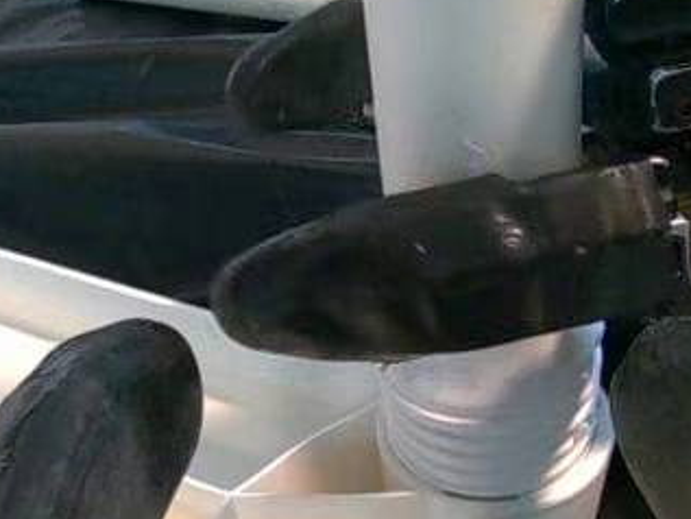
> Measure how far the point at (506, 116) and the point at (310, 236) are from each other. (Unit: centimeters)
3.9 centimeters
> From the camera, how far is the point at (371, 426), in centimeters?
21.0 centimeters
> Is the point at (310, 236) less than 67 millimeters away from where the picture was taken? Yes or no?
No
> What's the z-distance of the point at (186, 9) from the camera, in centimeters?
48.7 centimeters
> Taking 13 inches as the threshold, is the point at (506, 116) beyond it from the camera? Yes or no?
No
